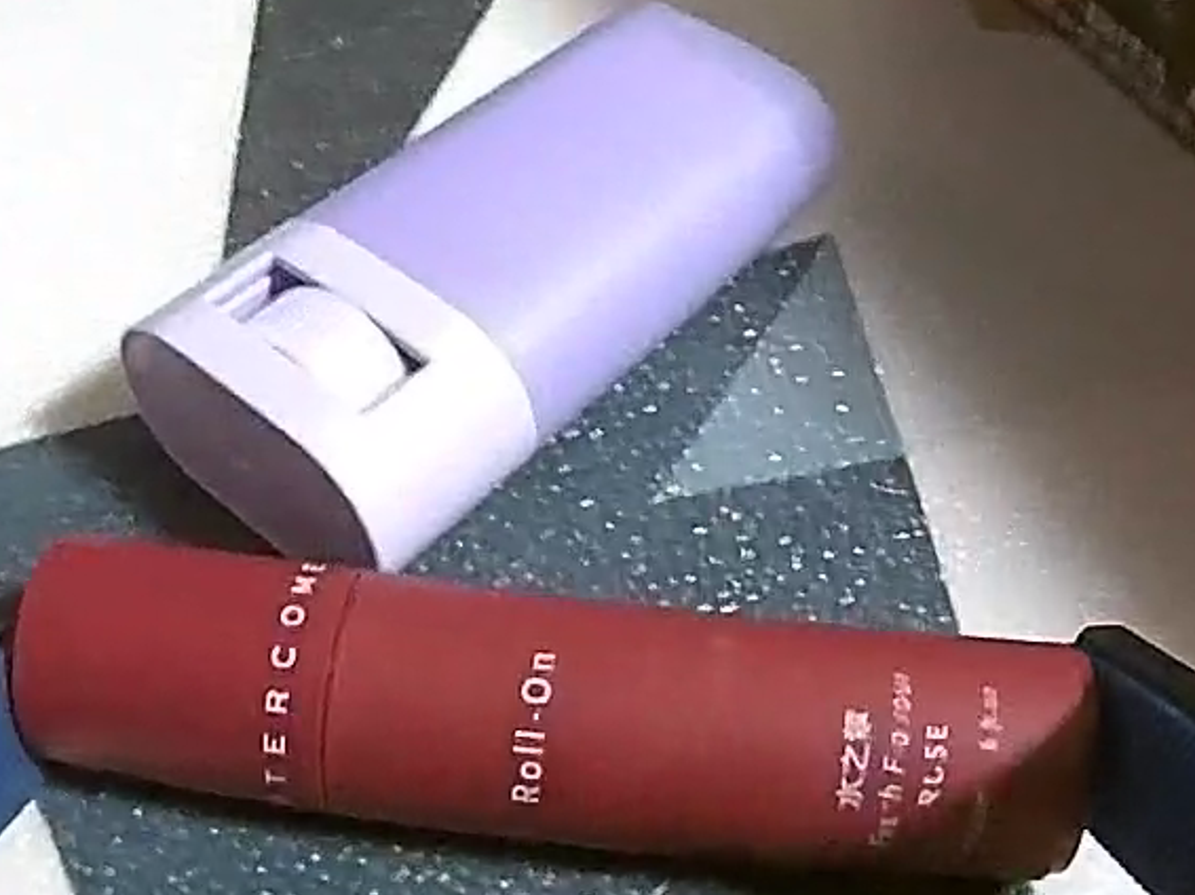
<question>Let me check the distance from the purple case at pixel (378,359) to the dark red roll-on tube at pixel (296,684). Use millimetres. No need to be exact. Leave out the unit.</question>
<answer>41</answer>
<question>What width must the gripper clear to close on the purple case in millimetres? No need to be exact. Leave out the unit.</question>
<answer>36</answer>
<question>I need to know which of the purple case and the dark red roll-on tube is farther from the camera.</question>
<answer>purple case</answer>
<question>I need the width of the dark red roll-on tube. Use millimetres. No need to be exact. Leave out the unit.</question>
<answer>21</answer>
